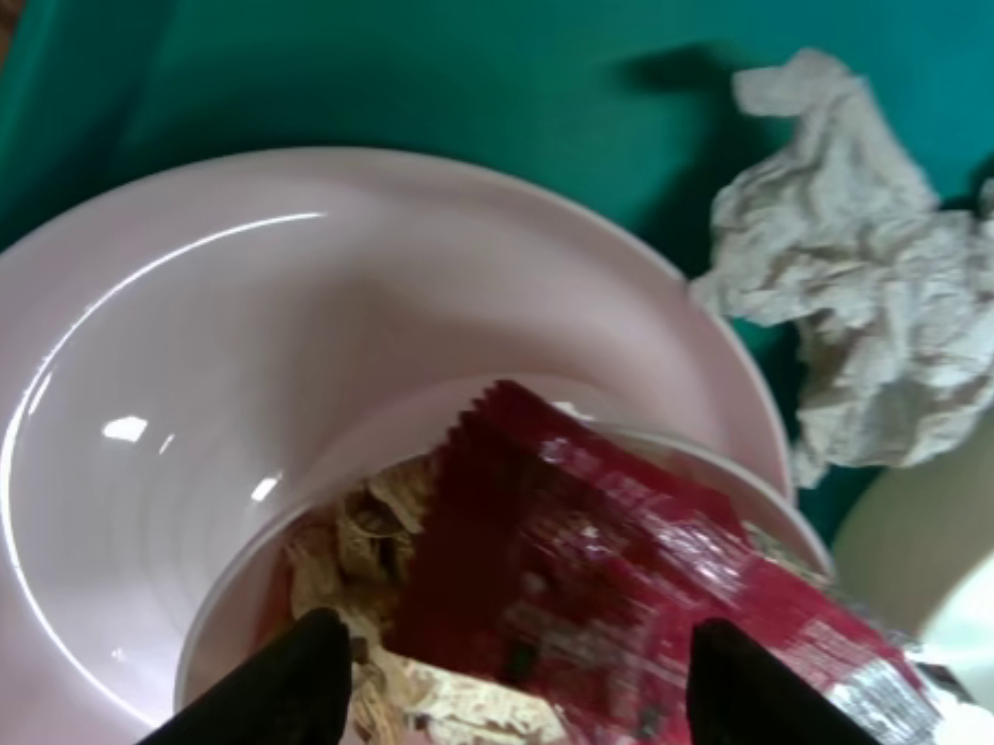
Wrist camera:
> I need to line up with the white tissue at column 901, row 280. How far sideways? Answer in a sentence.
The sideways correction needed to align the end effector with the white tissue at column 901, row 280 is 6.9 centimetres right.
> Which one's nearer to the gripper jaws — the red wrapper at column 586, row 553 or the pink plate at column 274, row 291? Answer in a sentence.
Of the two candidates, the red wrapper at column 586, row 553 and the pink plate at column 274, row 291, the one nearest the TCP is the red wrapper.
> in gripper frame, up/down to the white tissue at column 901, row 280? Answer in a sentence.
The up/down offset of the white tissue at column 901, row 280 from the tool axis, in the gripper's own frame, is 3.5 centimetres up.
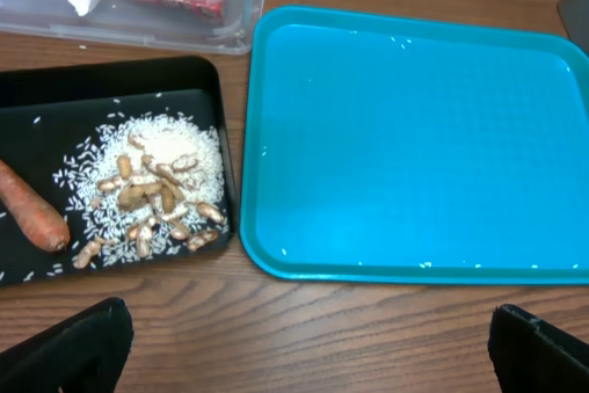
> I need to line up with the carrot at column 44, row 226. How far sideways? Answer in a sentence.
The sideways correction needed to align the end effector with the carrot at column 44, row 226 is 21.1 centimetres left.
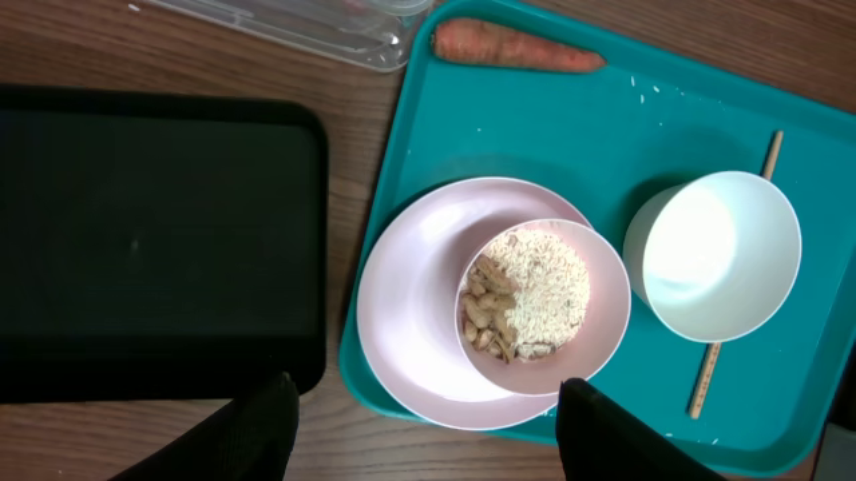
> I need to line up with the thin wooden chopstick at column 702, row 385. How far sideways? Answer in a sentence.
The sideways correction needed to align the end effector with the thin wooden chopstick at column 702, row 385 is 22.8 centimetres right.
